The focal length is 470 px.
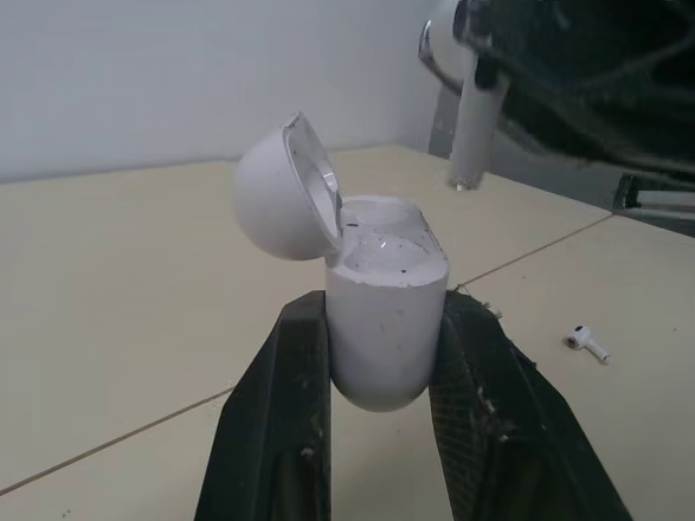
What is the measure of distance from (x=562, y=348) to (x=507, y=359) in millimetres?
279

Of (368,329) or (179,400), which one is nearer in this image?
(368,329)

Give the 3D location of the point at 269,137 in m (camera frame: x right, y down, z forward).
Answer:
(-0.012, -0.019, 0.071)

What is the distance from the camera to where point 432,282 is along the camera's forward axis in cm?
7.4

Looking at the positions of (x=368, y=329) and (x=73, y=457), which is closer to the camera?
(x=368, y=329)

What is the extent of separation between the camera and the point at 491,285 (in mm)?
389

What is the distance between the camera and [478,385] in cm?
6.4

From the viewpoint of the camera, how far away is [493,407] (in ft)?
0.20

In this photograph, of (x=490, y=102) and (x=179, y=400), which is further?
(x=179, y=400)

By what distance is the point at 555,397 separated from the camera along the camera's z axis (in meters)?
0.07

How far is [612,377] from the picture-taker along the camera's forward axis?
29.1 cm

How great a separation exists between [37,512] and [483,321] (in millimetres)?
190

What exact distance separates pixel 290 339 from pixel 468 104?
0.05 m

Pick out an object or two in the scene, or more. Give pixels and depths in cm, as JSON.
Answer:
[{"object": "earbud case", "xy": [384, 302], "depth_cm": 7.2}]

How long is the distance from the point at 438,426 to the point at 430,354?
12mm

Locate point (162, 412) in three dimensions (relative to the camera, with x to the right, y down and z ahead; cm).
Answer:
(-9.0, 7.4, 22.4)

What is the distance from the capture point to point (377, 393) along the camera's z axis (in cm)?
7.9

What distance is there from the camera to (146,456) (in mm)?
200
